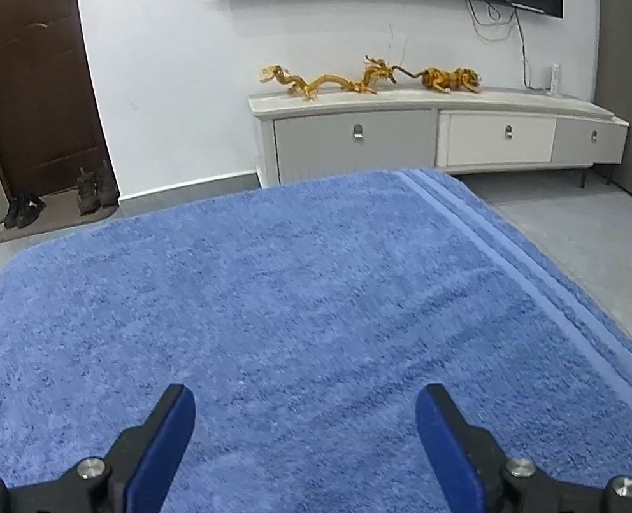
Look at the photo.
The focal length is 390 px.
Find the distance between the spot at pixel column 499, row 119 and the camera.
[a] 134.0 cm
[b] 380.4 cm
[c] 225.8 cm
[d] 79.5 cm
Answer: [a] 134.0 cm
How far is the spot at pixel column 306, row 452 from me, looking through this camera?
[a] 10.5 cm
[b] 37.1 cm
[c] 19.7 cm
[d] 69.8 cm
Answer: [c] 19.7 cm
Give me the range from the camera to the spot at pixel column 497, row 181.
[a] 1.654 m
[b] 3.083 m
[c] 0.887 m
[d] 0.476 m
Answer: [a] 1.654 m
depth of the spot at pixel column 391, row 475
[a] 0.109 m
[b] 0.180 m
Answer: [b] 0.180 m
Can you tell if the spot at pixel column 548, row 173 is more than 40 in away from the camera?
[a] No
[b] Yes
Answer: [b] Yes
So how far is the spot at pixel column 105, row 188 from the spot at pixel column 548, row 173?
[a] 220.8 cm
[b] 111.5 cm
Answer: [a] 220.8 cm
